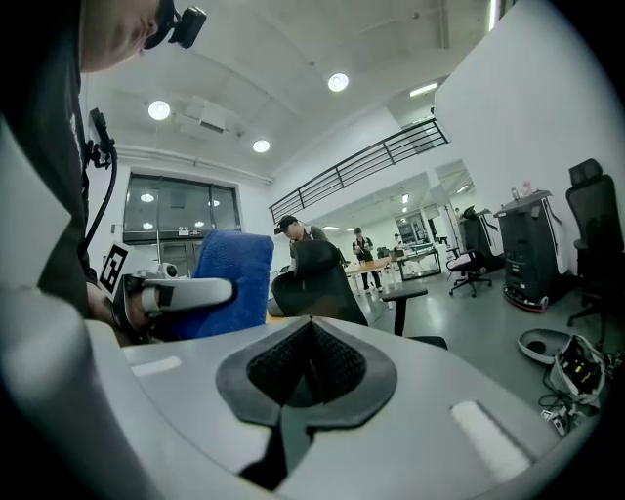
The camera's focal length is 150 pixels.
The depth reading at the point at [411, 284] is 2.9 m.
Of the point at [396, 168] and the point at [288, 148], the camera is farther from the point at [288, 148].
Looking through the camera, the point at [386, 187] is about 3.4 m away.
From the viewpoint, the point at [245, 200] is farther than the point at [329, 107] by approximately 1.6 m.
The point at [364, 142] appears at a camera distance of 3.7 m.
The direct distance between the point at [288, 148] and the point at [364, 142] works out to 2.8 m.
